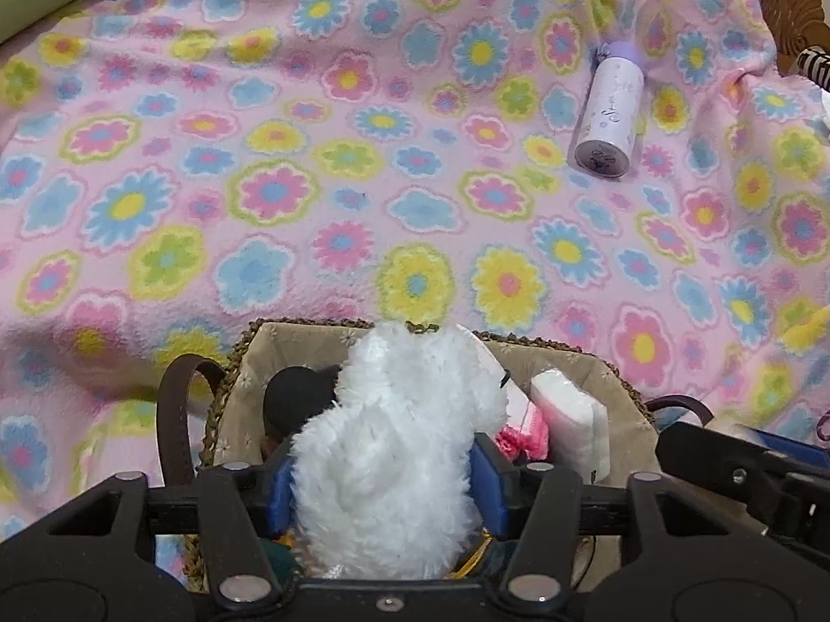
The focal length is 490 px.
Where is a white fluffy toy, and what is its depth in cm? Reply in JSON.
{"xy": [385, 507], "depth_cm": 11.2}
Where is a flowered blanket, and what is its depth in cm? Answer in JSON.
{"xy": [319, 110], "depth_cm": 45.4}
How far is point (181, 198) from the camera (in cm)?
31.6
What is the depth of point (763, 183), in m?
0.376
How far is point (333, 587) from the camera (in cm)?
6.2
